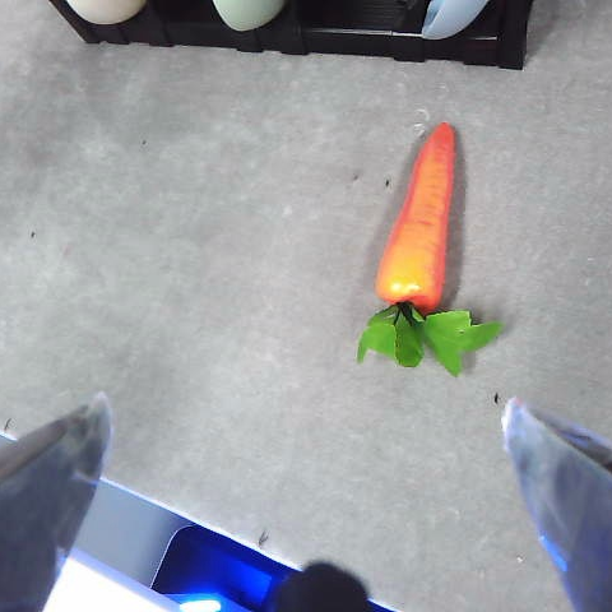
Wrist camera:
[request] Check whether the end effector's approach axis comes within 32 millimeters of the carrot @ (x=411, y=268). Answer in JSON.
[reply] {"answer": false}
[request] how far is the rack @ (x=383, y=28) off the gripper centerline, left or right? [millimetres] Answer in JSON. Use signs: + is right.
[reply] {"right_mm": 53}
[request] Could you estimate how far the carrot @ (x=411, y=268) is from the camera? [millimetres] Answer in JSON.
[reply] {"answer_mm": 341}
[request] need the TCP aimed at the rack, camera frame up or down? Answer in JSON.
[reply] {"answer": "up"}
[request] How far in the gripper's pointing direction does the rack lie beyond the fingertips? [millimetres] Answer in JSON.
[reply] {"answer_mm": 358}
